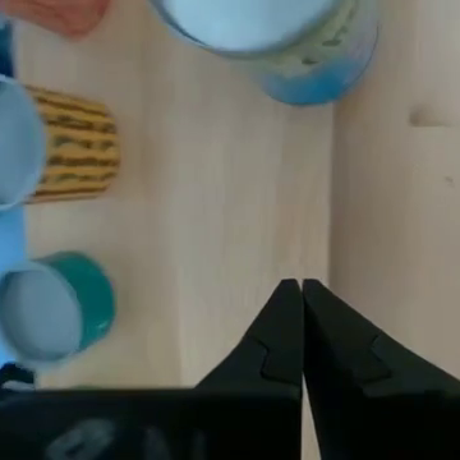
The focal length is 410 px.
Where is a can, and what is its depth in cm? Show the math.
Pixel: (32, 141)
Edge pixels: (17, 82), (43, 201)
Size in pixels = √((43 - 17)² + (201 - 82)²) = 122 px
Actual size ≈ 5.6 cm
Depth = focal length × actual size / size in pixels = 410 × 5.6 / 122 = 18.8 cm
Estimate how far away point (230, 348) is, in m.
0.237
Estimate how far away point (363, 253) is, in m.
0.250
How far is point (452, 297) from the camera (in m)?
0.239
